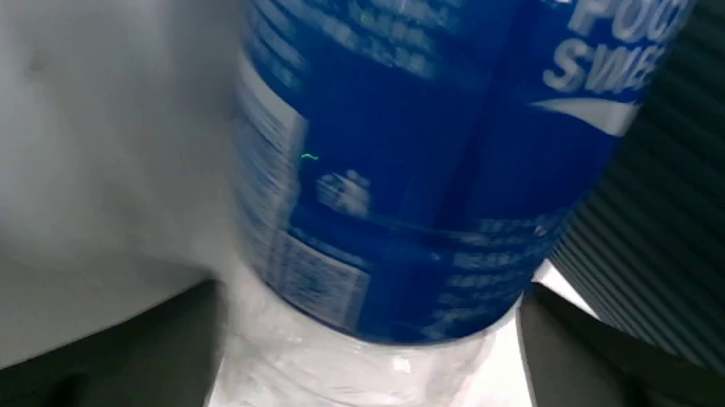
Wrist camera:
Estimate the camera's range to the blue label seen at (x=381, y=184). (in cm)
Roughly 7.8 centimeters
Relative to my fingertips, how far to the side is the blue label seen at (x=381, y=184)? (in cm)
Right 0.5 centimeters
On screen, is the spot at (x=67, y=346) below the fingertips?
Yes
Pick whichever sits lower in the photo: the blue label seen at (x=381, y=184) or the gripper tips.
The gripper tips
